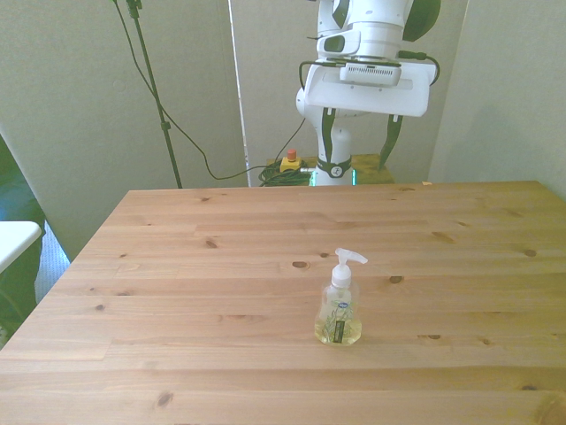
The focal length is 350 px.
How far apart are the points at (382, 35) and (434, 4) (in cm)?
14.8
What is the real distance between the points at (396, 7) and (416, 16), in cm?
10.0
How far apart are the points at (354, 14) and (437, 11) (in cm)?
16.8
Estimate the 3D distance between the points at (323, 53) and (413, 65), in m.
0.140
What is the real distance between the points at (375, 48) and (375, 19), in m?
0.037
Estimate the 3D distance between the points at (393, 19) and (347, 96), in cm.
12.4
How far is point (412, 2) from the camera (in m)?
0.568
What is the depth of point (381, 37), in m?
0.507
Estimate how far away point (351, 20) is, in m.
0.526
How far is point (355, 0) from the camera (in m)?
0.516
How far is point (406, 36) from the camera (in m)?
0.614
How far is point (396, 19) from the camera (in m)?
0.506
